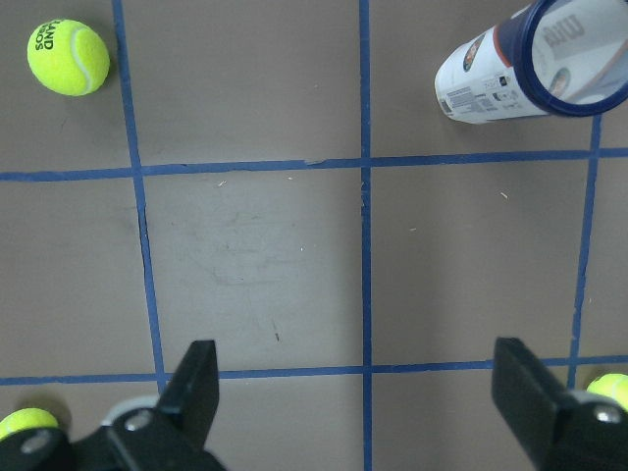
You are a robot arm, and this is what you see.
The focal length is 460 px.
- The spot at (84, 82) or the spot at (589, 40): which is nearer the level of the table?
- The spot at (84, 82) is lower.
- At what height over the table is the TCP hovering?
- The tips are 33.7 centimeters up.
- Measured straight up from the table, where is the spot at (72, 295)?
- Its height is 0.0 centimeters.
